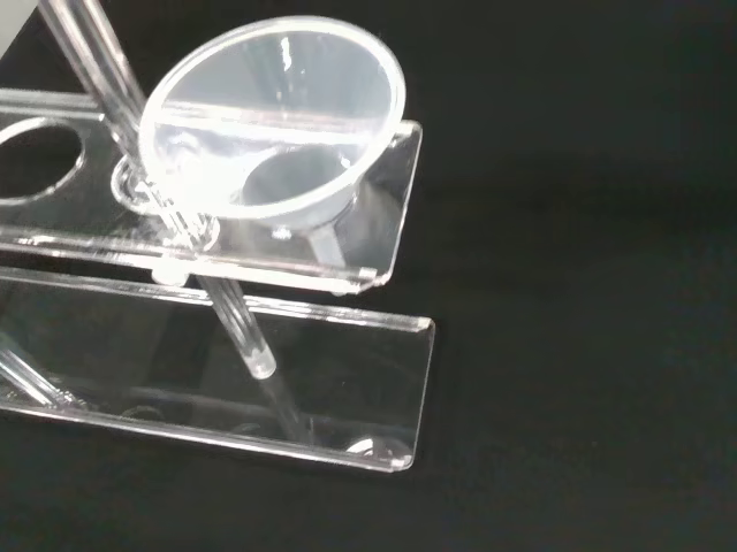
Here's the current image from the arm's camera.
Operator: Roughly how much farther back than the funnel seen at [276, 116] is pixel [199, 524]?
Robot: by 10.8 centimeters
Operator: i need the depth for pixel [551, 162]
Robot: About 49.8 centimeters from the camera.
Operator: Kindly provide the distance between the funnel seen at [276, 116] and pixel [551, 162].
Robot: About 27.7 centimeters apart.
